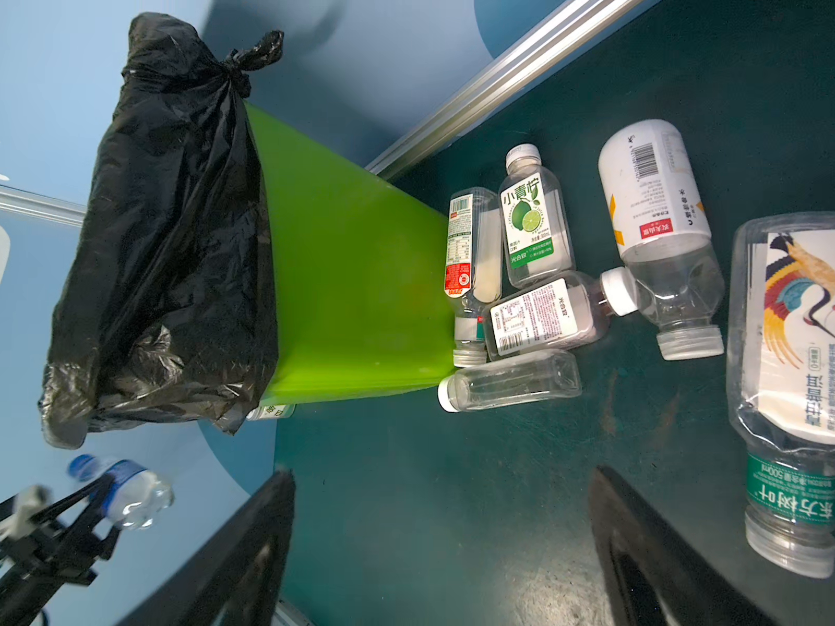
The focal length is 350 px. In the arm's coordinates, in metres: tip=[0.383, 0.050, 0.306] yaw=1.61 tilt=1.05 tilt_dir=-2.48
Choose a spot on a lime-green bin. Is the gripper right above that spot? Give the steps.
Lime-green bin: pixel (351, 282)
Spot straight below the gripper: (681, 431)
Offset right in the image ≈ -0.215 m
Offset up in the image ≈ 0.132 m
Image right, in the arm's axes = (cos(yaw), sin(yaw)) = (cos(1.61), sin(1.61)) = (-0.039, 0.999)
Image up, in the arm's axes = (-sin(yaw), cos(yaw)) = (-0.999, -0.039)
Move = offset right × image right + offset up × image up = -0.215 × (-0.039, 0.999) + 0.132 × (-0.999, -0.039) = (-0.123, -0.220) m
Goal = tip + move = (0.383, 0.050) + (-0.123, -0.220) = (0.260, -0.170) m
Distance to move = √((-0.123)² + (-0.220)²) = 0.252 m
Lined up (within 0.02 m)? 0.252 ≥ 0.02, so no
